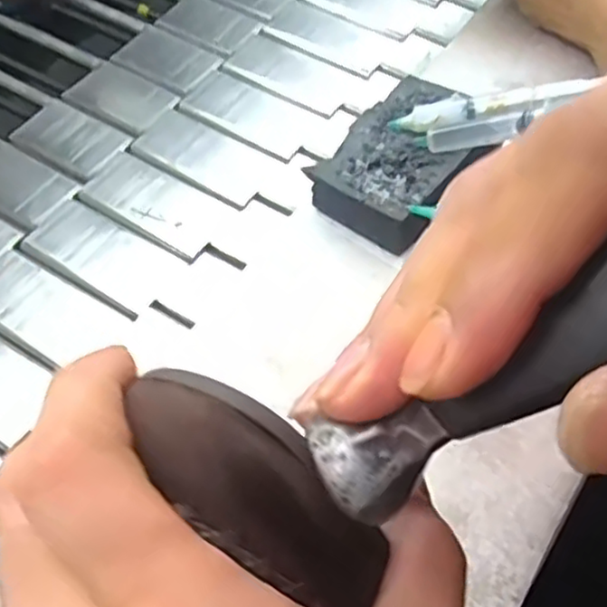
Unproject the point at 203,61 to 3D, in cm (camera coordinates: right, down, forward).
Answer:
(-9.0, -22.3, 68.1)

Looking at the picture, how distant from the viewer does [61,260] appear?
550 millimetres

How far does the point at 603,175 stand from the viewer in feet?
0.357

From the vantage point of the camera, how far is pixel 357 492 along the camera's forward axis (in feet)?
0.431

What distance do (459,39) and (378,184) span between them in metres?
0.213

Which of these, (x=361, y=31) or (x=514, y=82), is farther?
(x=361, y=31)

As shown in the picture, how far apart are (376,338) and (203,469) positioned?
0.139ft

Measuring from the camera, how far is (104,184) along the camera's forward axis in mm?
597

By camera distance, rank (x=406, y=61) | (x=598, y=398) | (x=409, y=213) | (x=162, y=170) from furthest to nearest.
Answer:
(x=406, y=61) > (x=162, y=170) > (x=409, y=213) > (x=598, y=398)

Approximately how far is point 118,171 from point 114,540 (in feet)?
1.724

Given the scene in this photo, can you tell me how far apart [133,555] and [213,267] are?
16.91 inches

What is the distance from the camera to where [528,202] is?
0.113 meters

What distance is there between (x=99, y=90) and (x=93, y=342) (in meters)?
0.278

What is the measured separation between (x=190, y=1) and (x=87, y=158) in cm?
23.4

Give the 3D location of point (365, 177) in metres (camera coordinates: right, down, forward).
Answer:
(0.042, -0.082, 0.462)

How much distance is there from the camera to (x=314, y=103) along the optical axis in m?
0.640

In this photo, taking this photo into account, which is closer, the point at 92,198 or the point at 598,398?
the point at 598,398

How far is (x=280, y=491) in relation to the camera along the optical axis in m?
0.133

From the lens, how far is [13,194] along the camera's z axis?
594 mm

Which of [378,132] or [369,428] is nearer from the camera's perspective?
[369,428]

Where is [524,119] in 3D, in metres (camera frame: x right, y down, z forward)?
(0.138, -0.112, 0.425)

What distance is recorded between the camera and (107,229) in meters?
0.567

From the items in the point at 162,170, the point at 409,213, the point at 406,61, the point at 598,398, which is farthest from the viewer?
the point at 406,61
